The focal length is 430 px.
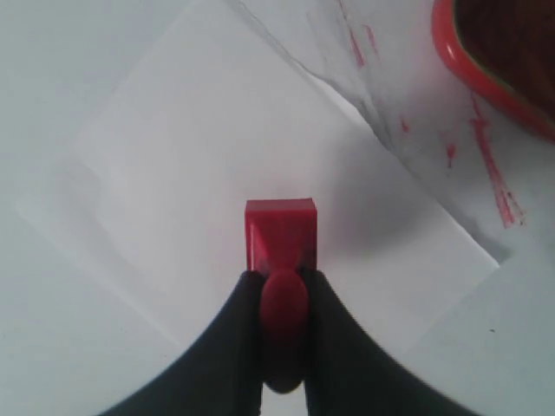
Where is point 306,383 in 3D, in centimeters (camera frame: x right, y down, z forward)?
(0.7, 4.8, 10.5)

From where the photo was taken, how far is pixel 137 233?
0.16 m

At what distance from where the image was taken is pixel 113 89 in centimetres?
15.1

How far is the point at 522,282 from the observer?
6.10 inches

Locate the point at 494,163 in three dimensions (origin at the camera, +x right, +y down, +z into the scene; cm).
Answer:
(7.6, -0.9, 15.0)

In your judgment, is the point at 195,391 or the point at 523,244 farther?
the point at 523,244

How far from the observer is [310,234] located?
11.2 cm

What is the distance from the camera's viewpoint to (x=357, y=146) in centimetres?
15.1

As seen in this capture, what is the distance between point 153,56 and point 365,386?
126 mm

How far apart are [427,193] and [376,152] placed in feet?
0.08

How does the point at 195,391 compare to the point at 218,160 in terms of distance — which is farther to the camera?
the point at 218,160

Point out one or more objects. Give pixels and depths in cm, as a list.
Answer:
- white paper (259, 155): 15.2 cm
- red stamp (281, 234): 11.0 cm

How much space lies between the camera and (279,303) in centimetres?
9.5

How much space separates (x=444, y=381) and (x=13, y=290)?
0.16m

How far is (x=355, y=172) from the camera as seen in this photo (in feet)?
0.50

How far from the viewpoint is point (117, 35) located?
0.15m

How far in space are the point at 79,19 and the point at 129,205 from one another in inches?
2.62
